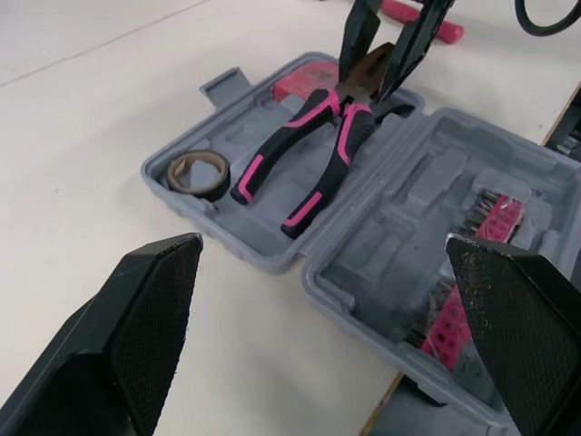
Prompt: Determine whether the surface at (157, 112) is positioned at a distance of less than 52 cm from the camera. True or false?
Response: True.

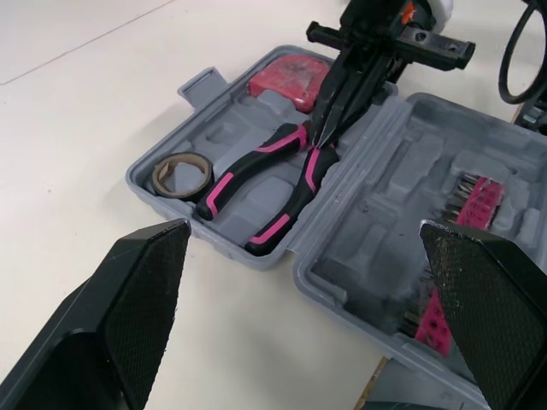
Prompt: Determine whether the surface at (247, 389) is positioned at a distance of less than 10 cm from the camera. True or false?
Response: False.

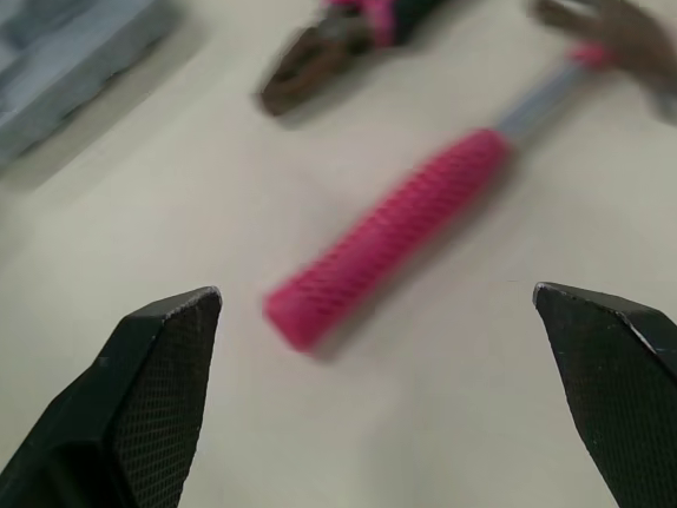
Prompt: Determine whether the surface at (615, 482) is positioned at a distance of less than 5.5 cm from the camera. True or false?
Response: False.

